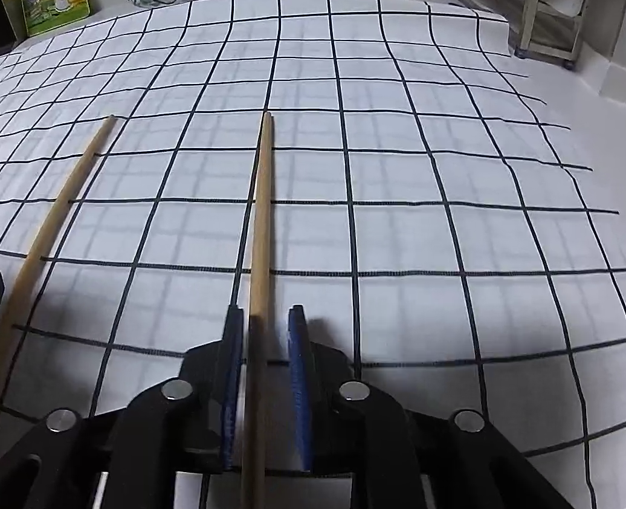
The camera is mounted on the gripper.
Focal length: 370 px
> how much farther is the point at (311, 26) compared to the point at (32, 162)
Approx. 102 mm
> Straight-line distance, the point at (32, 162) to the point at (14, 404)?
Approx. 170 mm
> farther from camera: the point at (499, 106) or the point at (208, 148)?
The point at (499, 106)
> Is the point at (14, 404) farther from the camera than the point at (153, 400)?
Yes
